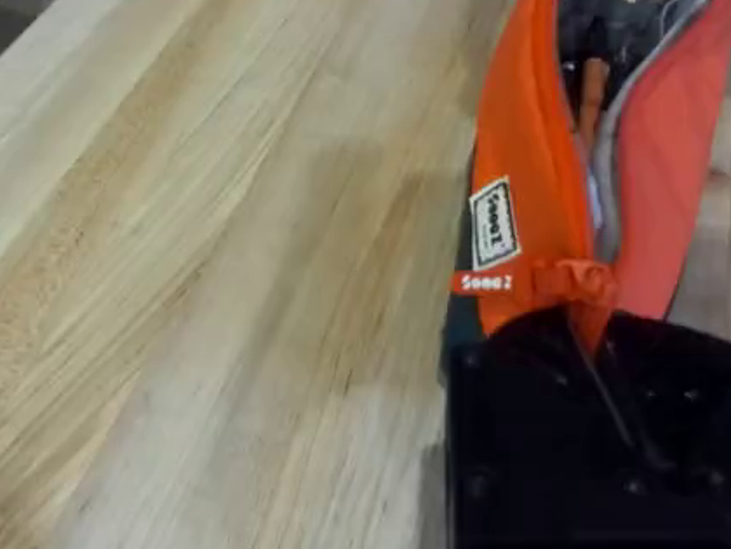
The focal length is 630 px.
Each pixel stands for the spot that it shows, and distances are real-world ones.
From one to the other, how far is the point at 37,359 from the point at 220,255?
0.08 meters

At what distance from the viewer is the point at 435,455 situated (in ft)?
0.79

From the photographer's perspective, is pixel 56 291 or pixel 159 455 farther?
pixel 56 291

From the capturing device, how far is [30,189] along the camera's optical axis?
330 millimetres

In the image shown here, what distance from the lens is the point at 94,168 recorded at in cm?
33.4

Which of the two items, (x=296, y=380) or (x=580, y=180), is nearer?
(x=580, y=180)

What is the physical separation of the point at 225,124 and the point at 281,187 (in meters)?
0.06

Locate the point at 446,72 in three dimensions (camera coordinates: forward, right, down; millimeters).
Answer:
(352, 46, -113)

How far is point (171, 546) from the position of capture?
233 mm

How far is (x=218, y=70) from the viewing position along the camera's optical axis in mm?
367

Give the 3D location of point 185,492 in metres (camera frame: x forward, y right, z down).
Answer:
(0.242, -0.065, 0.080)

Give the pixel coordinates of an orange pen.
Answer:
(587, 91)

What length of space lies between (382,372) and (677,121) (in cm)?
14.5

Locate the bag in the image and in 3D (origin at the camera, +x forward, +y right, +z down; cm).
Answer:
[526,142], at (20.5, 5.3, -4.4)

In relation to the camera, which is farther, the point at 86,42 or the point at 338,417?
the point at 86,42

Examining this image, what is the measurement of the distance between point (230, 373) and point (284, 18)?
0.23 metres

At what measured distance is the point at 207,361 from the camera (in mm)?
270

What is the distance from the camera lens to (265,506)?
23.6 centimetres

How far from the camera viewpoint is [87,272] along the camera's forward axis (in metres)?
0.30
